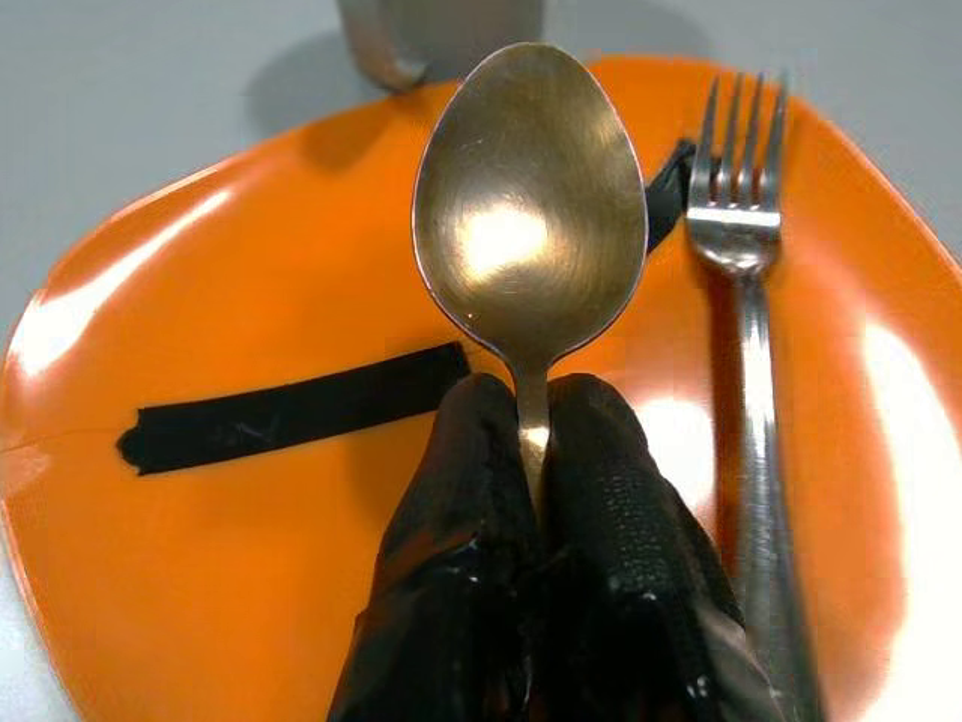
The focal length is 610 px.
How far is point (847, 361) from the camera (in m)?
0.14
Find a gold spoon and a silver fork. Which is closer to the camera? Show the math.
Gold spoon: at (529, 197), depth ≈ 11.0 cm
Silver fork: at (740, 256), depth ≈ 14.6 cm
Comparison: 11.0 < 14.6
Closer: gold spoon
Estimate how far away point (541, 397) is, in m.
0.10
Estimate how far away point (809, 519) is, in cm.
12.1
